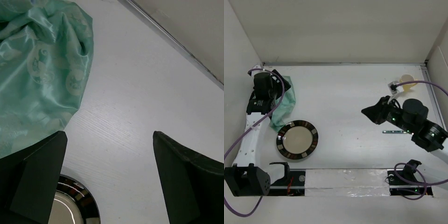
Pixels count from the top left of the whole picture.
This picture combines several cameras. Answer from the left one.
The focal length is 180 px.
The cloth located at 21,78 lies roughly 24 cm from the fingertips.
